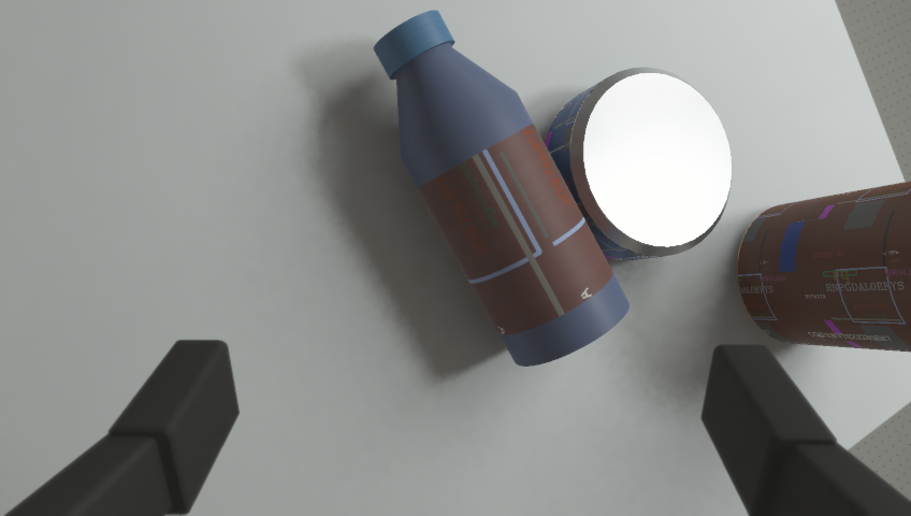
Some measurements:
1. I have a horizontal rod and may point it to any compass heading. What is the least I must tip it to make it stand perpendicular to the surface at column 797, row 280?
About 0°
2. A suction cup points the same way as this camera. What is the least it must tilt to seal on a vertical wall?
About 70°
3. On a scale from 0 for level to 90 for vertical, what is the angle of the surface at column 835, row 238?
About 90°
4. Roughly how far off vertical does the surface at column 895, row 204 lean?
About 0°
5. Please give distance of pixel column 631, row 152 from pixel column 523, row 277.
About 3 inches
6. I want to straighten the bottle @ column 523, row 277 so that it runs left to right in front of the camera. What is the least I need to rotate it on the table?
About 59°
